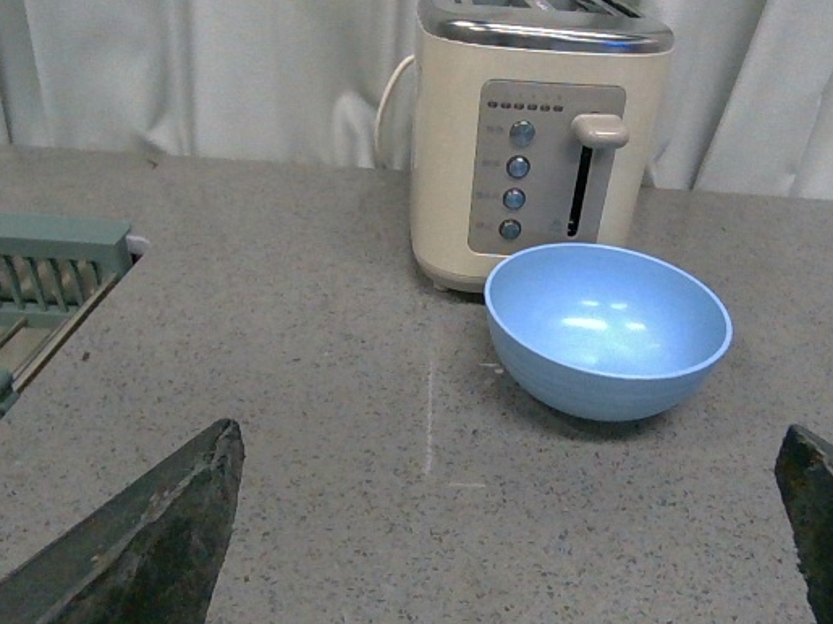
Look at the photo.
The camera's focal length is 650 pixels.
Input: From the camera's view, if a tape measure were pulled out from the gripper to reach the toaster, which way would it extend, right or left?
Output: Right
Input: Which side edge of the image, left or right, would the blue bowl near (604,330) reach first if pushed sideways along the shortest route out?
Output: Right
